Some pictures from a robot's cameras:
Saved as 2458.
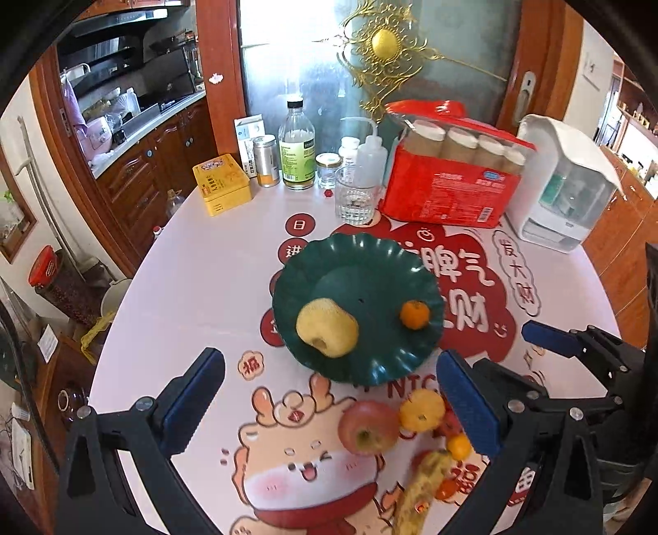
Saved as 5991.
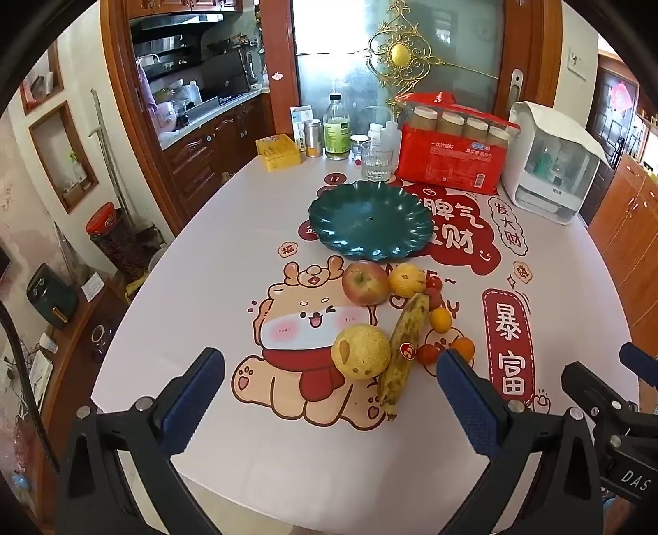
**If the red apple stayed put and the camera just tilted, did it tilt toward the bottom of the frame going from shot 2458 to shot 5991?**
yes

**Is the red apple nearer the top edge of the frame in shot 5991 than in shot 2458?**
yes

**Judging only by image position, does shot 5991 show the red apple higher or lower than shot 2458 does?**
higher

